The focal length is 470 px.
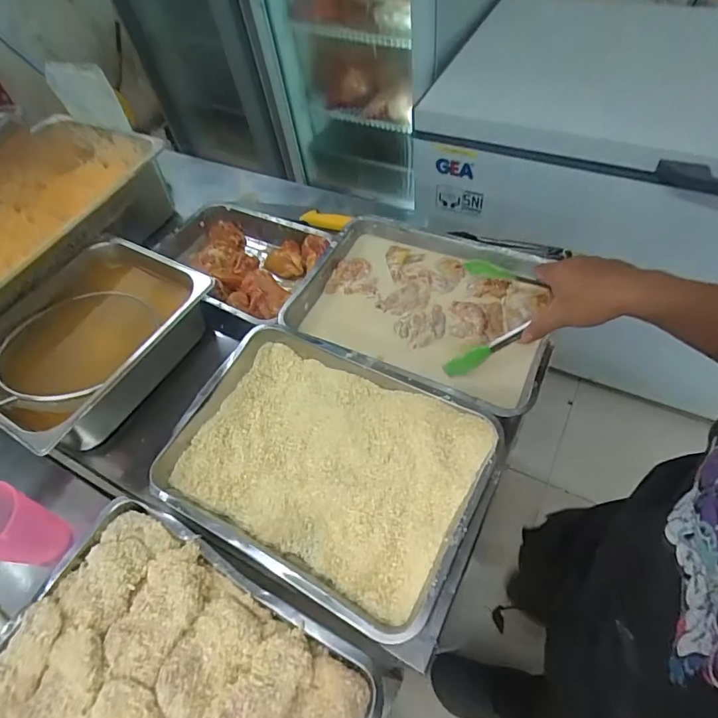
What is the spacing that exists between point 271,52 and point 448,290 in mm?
878

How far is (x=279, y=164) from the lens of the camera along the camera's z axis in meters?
1.63

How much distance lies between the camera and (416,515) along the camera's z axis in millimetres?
548

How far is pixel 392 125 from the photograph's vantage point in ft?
4.59

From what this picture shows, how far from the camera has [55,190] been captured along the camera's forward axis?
925mm

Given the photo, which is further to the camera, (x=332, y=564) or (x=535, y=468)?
(x=535, y=468)

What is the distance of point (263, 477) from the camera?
606 mm

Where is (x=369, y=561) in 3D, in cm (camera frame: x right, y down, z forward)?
(1.2, 22.8, 52.8)

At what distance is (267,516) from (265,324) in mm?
270

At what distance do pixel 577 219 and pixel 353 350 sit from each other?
805 mm

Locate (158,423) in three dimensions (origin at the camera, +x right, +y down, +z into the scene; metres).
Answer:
(-0.302, 0.097, 0.708)

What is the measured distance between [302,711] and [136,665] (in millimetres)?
167

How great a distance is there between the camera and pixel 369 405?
0.63 meters

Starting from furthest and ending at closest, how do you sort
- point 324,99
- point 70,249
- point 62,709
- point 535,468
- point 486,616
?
1. point 535,468
2. point 324,99
3. point 486,616
4. point 70,249
5. point 62,709

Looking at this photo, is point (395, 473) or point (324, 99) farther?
point (324, 99)

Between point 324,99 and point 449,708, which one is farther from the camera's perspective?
point 324,99

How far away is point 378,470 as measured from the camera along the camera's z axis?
58.9cm

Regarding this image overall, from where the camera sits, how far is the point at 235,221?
866mm

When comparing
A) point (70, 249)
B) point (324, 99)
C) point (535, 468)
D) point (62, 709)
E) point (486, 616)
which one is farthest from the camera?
point (535, 468)

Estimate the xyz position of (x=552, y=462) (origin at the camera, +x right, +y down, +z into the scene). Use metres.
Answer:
(0.672, 0.361, 1.631)

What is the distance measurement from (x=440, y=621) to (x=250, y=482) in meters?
0.28

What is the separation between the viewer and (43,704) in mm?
448

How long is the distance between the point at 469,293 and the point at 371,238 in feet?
0.65
